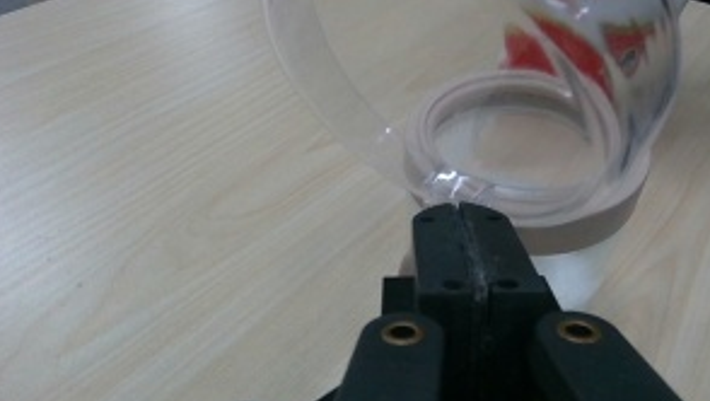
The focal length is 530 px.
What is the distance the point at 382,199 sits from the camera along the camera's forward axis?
0.285 metres

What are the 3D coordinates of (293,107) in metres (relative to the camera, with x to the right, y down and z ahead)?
(-0.039, -0.061, 0.352)

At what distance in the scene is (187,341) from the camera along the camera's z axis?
233 mm

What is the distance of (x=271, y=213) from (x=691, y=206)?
225mm

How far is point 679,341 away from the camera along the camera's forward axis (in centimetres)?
20.9

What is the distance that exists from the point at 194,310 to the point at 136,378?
3.5cm

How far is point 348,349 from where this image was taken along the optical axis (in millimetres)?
223

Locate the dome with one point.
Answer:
[447,30]

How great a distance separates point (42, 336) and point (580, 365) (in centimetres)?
24.4

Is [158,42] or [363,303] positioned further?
[158,42]

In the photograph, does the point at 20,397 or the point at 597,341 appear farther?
the point at 20,397

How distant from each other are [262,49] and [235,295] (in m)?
0.224

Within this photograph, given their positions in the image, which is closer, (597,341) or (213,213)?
(597,341)

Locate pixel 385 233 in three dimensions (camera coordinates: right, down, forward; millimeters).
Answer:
(16, 17, 267)

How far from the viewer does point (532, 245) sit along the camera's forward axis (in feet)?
0.480

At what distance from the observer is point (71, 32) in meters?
0.442

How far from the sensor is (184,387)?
21.8cm

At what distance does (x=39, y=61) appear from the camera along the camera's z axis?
0.411 metres
